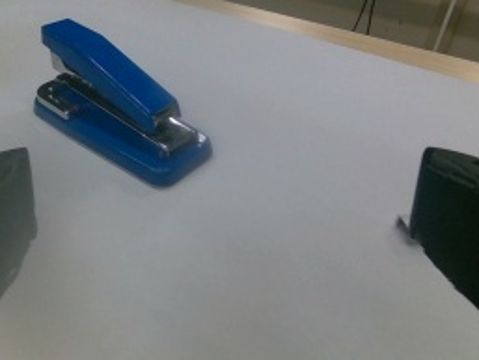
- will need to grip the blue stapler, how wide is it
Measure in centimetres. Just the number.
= 5.8
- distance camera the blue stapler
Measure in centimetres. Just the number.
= 25.8
